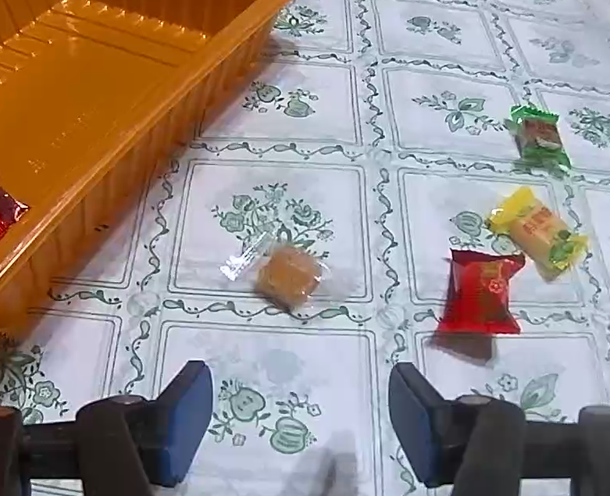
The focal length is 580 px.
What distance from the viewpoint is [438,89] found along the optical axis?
12.75 inches

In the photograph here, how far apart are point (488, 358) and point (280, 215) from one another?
4.32 inches

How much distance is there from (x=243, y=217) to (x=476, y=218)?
0.358ft

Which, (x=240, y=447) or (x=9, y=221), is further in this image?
(x=9, y=221)

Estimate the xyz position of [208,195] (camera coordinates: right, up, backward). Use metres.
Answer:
(-0.044, 0.024, -0.263)

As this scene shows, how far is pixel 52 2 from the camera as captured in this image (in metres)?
0.347

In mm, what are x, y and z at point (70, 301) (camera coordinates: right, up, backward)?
(-96, -22, -225)

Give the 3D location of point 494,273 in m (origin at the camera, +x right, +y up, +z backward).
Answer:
(0.077, -0.011, -0.227)

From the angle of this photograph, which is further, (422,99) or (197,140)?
(422,99)

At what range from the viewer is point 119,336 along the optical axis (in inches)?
8.60

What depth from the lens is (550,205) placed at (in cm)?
27.8

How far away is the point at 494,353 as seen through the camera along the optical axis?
227 mm

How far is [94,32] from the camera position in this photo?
333 millimetres

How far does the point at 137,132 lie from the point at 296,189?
0.313ft

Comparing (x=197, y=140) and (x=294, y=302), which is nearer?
(x=294, y=302)

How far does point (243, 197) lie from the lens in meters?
0.265

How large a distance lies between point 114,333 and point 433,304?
131 millimetres

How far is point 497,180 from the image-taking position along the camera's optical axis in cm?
28.5

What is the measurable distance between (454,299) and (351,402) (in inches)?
2.40

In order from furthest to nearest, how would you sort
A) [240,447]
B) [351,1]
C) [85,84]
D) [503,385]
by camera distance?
[351,1] > [85,84] > [503,385] > [240,447]

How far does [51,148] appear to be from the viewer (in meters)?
0.271

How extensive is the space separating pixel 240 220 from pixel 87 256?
0.227 ft

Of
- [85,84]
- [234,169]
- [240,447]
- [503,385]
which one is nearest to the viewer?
[240,447]
